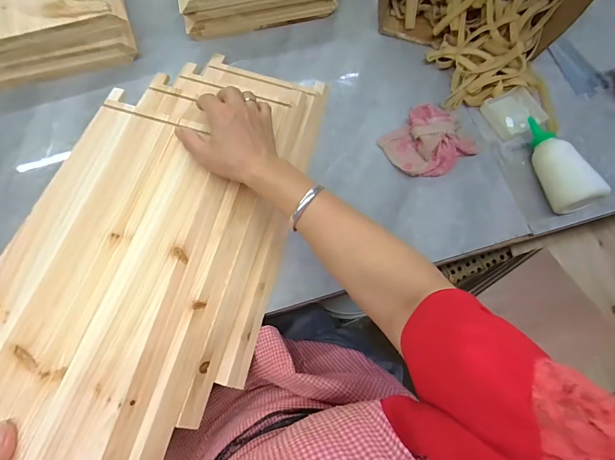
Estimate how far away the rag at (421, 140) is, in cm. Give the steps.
Edges: (394, 166), (454, 118)
Actual size ≈ 11.4 cm
Size in pixels = √((454 − 394)² + (166 − 118)²) = 77 px
Focal length ≈ 340 px
Depth = focal length × actual size ÷ size in pixels = 340 × 11.4 ÷ 77 = 50.3 cm
